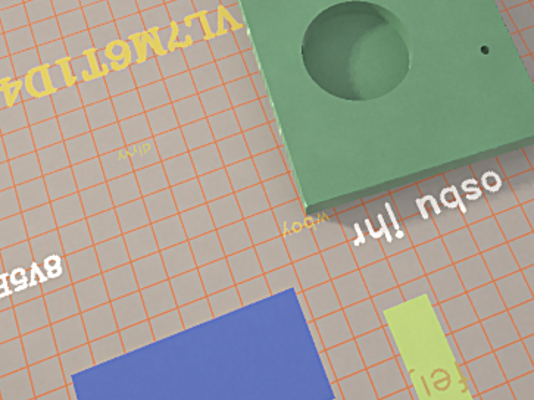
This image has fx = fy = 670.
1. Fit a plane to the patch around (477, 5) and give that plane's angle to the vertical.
90 degrees.
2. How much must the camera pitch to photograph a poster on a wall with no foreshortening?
75 degrees.
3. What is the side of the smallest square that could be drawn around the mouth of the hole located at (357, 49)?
2 inches.
